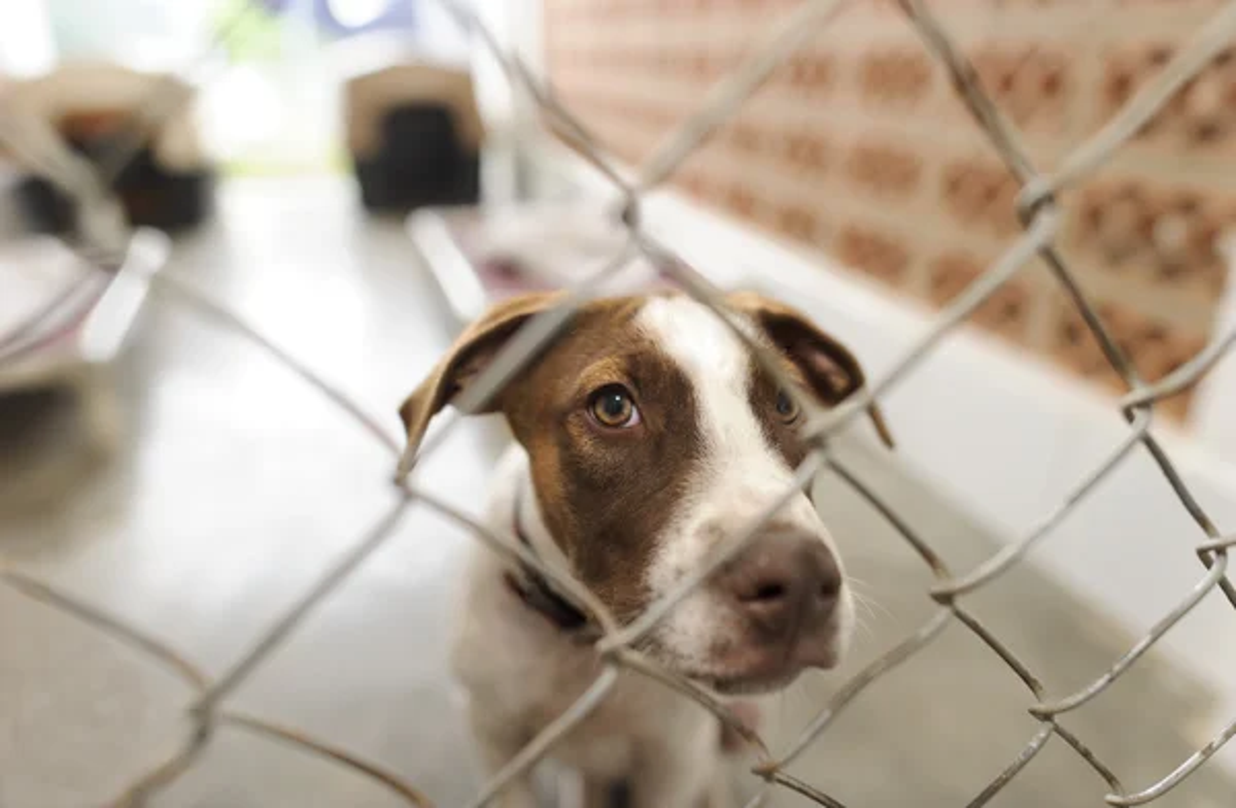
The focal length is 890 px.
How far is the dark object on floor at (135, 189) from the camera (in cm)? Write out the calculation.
Edges: (10, 190), (214, 190)
Real size ≈ 37.1 cm
Apparent size = 214 - 10 = 204 px
Distance from the camera = focal length · real size / apparent size = 890 · 37.1 / 204 = 161.9 cm
